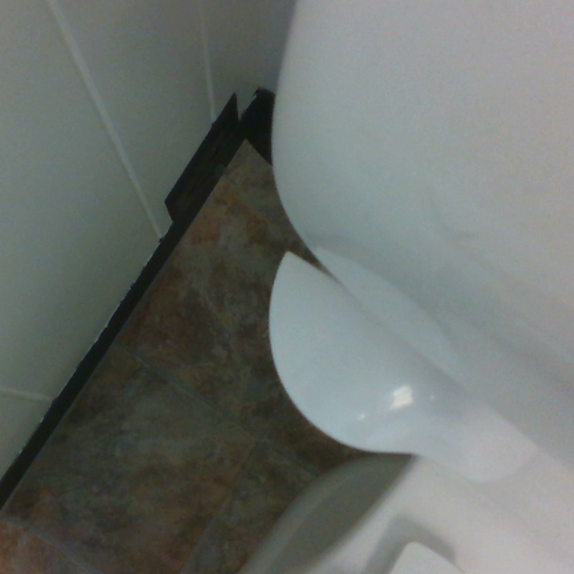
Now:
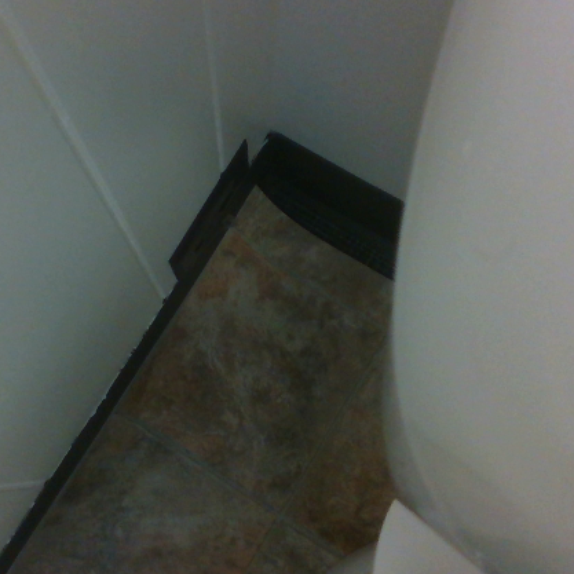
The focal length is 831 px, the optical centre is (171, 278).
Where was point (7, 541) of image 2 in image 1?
[18, 452]
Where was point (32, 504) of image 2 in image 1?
[41, 419]
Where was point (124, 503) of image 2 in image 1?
[123, 425]
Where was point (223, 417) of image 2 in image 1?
[213, 350]
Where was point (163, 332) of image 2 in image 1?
[159, 271]
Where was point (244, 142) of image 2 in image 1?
[233, 95]
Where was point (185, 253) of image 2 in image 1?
[179, 196]
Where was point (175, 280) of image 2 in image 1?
[170, 221]
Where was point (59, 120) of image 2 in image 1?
[71, 53]
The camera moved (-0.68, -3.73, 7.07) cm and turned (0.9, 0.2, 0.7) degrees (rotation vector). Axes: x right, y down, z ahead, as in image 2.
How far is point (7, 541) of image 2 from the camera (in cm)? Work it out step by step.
Same point in image 1: (18, 452)
Lens distortion: small
With the camera's turn undone = (18, 452) rotated by (-0.9, -0.2, -0.7) degrees = (17, 468)
Parallax in y = 468 - 541 = -73 px
Pixels from centre = 468 - 278 = 190 px
Depth = (focal length * move down - pixels from centre * move ahead) / parallax = (831 * (-3.73) - 190 * 7.07) / (-73) = (-3099.63 - 1343.3) / (-73) = -4442.93 / (-73) = 60.9 cm
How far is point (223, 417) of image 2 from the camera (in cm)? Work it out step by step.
Same point in image 1: (213, 350)
Lens distortion: small
With the camera's turn undone = (213, 350) rotated by (-0.9, -0.2, -0.7) degrees = (211, 363)
Parallax in y = 363 - 417 = -54 px
Pixels from centre = 363 - 278 = 85 px
Depth = (focal length * move down - pixels from centre * move ahead) / parallax = (831 * (-3.73) - 85 * 7.07) / (-54) = (-3099.63 - 600.95) / (-54) = -3700.58 / (-54) = 68.5 cm
